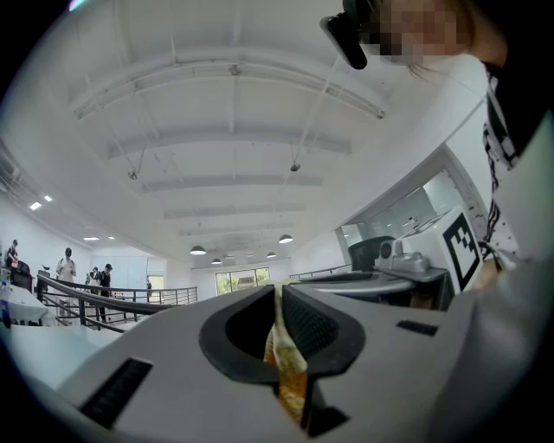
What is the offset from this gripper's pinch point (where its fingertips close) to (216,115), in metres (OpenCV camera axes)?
(-1.009, -1.867, 1.671)

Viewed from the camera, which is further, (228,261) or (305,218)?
(228,261)

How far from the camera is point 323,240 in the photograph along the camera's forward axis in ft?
15.329

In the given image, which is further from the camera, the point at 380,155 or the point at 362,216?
the point at 362,216

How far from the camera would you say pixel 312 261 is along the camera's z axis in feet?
17.882

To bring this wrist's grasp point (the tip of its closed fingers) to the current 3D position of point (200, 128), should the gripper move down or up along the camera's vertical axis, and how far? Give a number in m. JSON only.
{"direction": "up", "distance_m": 1.753}

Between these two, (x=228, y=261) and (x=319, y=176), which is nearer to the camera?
(x=319, y=176)

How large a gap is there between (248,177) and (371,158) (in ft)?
10.260

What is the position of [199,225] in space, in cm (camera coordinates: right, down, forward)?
(-293.9, 20.0, 468.0)

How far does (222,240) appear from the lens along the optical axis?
596.8 centimetres

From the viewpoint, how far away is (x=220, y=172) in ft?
10.238

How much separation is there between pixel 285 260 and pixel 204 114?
6.645 metres

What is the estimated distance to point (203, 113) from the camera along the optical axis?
1.683 meters

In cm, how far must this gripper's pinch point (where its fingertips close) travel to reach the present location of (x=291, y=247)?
688.8

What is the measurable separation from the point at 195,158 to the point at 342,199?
3.909 meters

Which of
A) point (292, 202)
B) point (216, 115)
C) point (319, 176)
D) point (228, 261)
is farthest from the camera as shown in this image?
point (228, 261)

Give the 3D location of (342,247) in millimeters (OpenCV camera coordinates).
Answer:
(2176, 894, 3889)

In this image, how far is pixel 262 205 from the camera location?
4.883m

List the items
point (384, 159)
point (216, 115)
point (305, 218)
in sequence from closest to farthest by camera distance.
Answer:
point (216, 115)
point (384, 159)
point (305, 218)

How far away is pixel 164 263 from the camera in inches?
159.78

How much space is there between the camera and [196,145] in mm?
2246

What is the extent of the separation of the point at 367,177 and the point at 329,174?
1.379 metres

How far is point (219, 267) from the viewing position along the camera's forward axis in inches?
242.98

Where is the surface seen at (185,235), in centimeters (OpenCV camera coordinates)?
(-373.5, 65.1, 483.2)

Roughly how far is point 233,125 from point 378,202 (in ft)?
15.122

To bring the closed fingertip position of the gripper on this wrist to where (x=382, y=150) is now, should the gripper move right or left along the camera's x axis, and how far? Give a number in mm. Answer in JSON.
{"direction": "right", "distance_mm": 2191}

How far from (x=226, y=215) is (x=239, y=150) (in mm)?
2624
